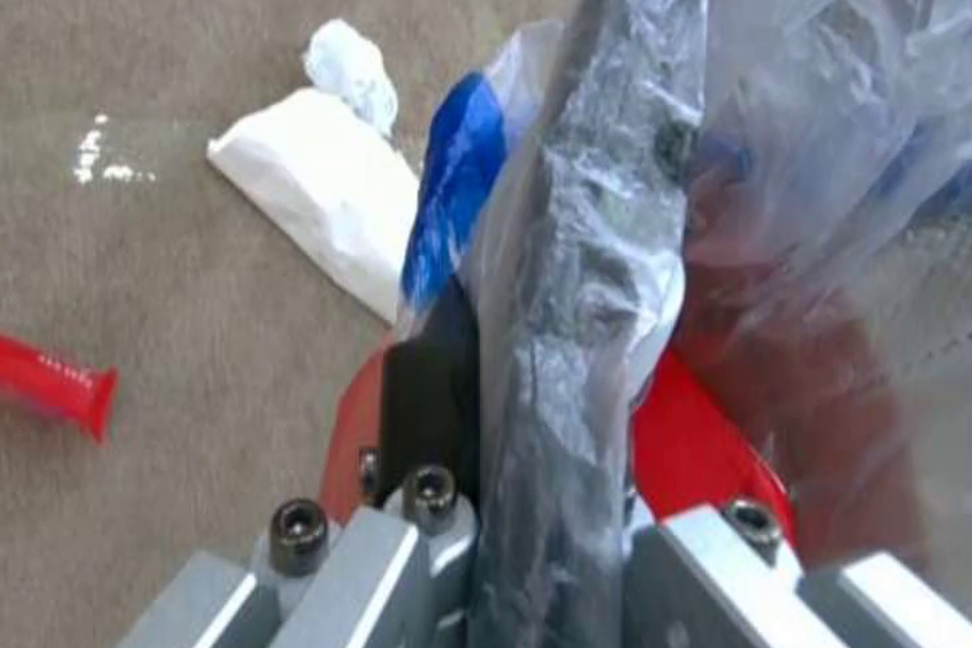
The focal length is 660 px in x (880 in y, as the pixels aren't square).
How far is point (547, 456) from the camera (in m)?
0.093
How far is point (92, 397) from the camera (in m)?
0.390
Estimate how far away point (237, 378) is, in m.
0.467
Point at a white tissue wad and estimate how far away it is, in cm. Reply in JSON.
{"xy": [309, 164], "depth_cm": 50.3}
